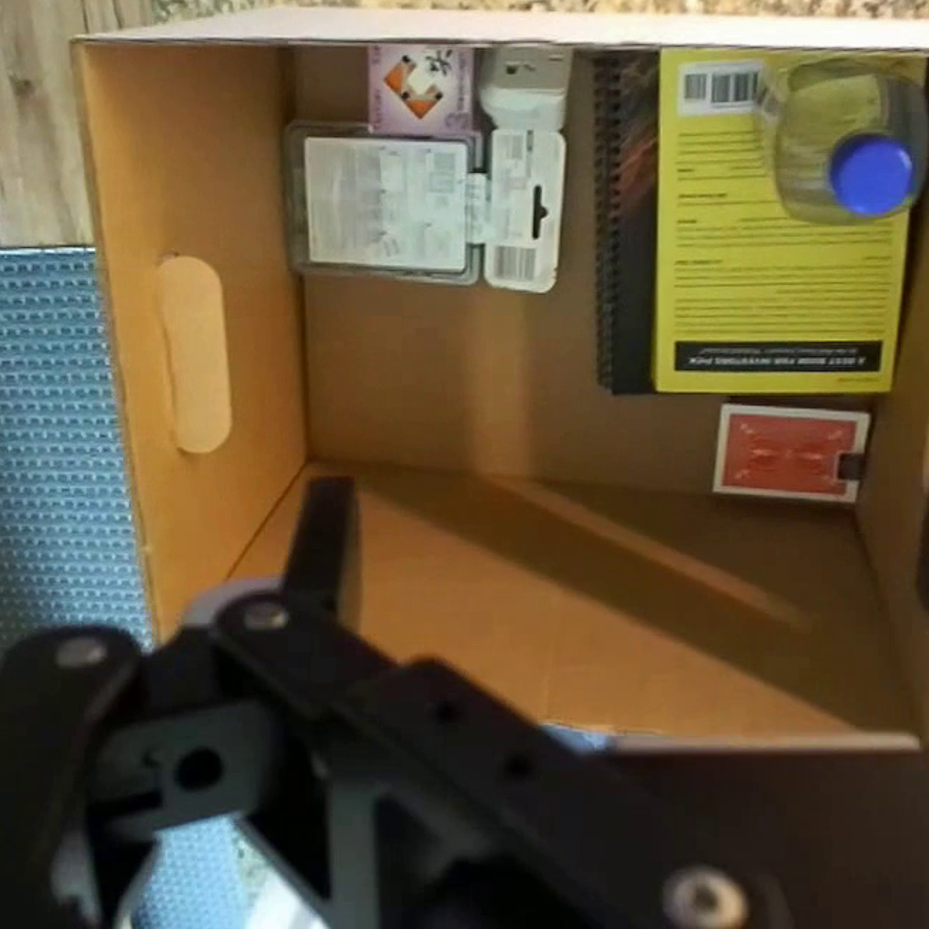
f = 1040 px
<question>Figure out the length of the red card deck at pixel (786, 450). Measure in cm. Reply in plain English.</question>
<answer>Looks like 9.2 cm.</answer>
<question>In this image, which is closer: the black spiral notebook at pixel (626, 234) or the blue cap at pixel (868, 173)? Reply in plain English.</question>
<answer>The blue cap is closer to the camera.</answer>
